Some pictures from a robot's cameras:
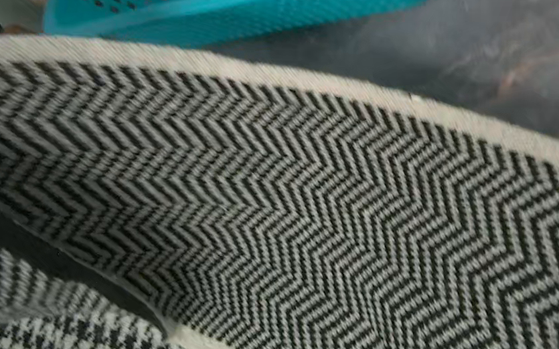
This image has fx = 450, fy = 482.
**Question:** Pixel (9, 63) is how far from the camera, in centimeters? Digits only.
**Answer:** 23.4

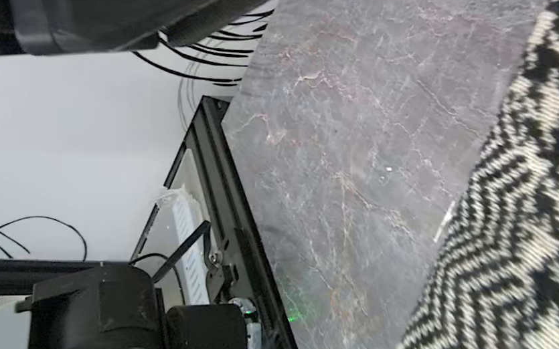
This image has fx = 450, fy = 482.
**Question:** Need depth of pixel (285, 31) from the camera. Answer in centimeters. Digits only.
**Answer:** 46.9

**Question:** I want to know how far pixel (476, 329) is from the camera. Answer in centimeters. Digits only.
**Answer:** 20.5

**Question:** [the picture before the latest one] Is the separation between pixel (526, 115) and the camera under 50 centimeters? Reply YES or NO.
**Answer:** YES

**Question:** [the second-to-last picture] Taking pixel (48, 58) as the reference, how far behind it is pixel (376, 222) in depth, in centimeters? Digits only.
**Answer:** 7.4

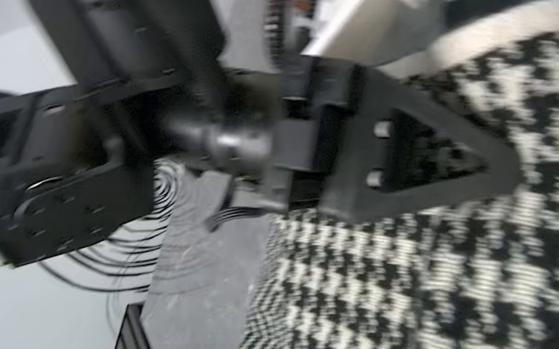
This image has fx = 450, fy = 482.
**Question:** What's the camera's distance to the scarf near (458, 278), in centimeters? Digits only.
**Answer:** 18.9

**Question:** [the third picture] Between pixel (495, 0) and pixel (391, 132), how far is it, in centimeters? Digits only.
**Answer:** 7.0

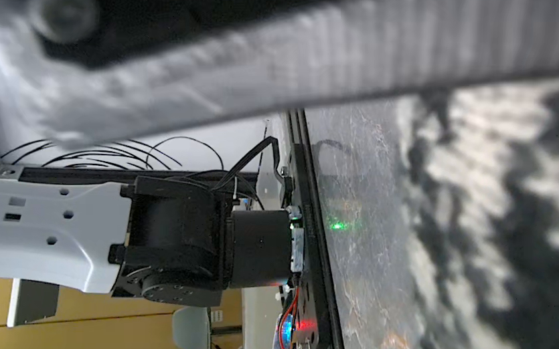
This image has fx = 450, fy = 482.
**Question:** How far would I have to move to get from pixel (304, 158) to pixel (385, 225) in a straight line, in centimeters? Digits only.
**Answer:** 22.0

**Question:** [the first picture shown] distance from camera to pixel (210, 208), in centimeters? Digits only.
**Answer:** 33.7

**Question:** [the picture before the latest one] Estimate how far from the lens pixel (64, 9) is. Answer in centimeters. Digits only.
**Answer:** 20.7

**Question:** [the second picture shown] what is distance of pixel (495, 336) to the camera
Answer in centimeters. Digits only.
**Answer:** 19.5

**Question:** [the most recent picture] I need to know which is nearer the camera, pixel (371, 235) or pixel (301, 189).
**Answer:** pixel (371, 235)

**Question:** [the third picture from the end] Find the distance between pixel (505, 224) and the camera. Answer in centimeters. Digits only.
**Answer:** 19.5

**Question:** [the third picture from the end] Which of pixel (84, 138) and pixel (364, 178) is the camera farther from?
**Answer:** pixel (84, 138)

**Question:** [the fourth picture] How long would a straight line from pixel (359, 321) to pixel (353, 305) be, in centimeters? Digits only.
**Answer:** 1.4

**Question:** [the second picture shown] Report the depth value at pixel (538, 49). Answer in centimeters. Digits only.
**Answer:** 17.9

